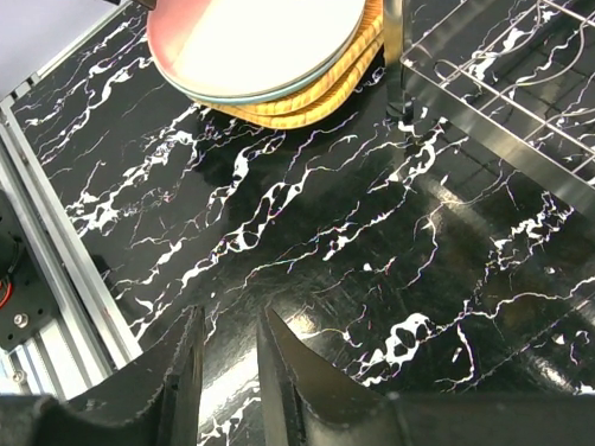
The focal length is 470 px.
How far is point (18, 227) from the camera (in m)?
0.513
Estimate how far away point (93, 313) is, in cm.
44.7
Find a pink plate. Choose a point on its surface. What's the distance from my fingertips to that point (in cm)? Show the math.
Where the fingertips would meet: pixel (229, 318), depth ≈ 14.9 cm
Pink plate: pixel (234, 32), depth ≈ 44.3 cm
Ahead = object depth - fingertip depth = 44.3 - 14.9 = 29.4 cm
Right of the fingertips ≈ 0.1 cm
Down from the fingertips ≈ -23.5 cm
Total distance = sqrt(ahead^2 + right^2 + down^2) = sqrt(29.4^2 + 0.1^2 + (-23.5)^2) = 37.6 cm
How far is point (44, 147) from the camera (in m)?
0.556
